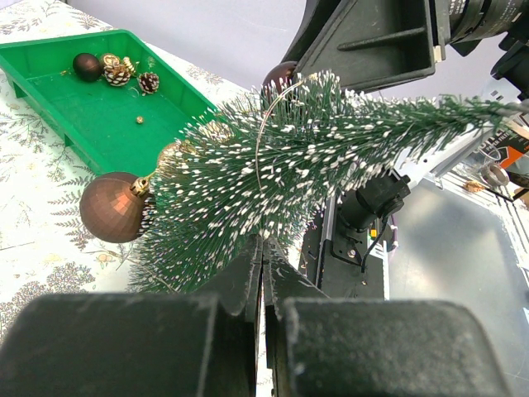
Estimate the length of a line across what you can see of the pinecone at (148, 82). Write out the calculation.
Real size: about 4.0 cm
Opposite edges: (148, 72), (148, 93)
Size in the image = 93 - 72 = 21 px
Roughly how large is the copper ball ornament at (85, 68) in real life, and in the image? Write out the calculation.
Real size: about 4.6 cm
Opposite edges: (78, 76), (96, 57)
Size in the image = sqrt((96 - 78)^2 + (76 - 57)^2) = 26 px
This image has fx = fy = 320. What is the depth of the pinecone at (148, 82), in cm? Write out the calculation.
Distance from the camera = focal length * real size / size in the image = 320 * 4.0 / 21 = 61.0 cm
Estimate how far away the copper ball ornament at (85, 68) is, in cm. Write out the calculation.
Distance from the camera = focal length * real size / size in the image = 320 * 4.6 / 26 = 56.6 cm
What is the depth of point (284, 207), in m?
0.142
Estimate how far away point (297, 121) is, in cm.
13.3
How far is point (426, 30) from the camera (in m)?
0.172
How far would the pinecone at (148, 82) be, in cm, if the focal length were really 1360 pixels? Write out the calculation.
Distance from the camera = focal length * real size / size in the image = 1360 * 4.0 / 21 = 259.0 cm
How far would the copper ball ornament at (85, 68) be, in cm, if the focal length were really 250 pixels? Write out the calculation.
Distance from the camera = focal length * real size / size in the image = 250 * 4.6 / 26 = 44.2 cm
